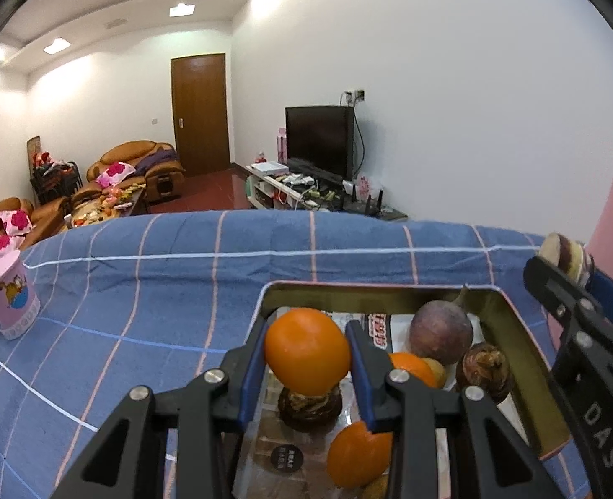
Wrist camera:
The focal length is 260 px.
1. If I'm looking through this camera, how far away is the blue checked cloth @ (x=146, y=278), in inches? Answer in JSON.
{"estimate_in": 8.7}
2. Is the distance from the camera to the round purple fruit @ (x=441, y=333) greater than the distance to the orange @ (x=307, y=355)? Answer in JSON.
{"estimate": true}
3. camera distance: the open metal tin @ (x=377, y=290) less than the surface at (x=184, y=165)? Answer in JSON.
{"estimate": true}
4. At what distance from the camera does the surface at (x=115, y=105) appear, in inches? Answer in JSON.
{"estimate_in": 103.1}
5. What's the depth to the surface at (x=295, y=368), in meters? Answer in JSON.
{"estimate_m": 0.090}
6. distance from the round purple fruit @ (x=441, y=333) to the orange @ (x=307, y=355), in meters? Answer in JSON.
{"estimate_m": 0.107}
